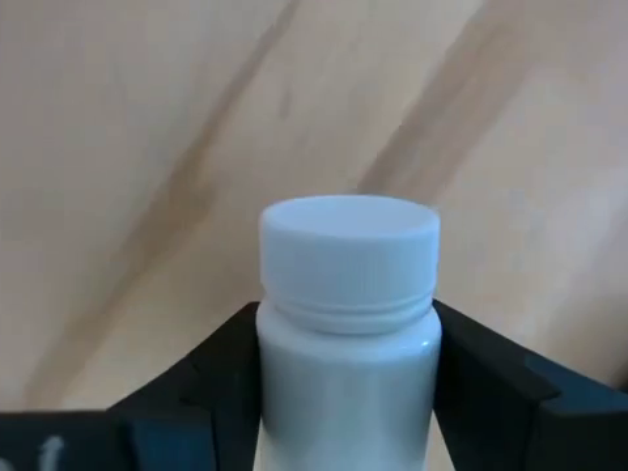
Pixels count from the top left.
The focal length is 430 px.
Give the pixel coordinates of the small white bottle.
(348, 283)

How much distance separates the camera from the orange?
The camera can't see the orange from here.

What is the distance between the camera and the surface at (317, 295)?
0.074 metres.

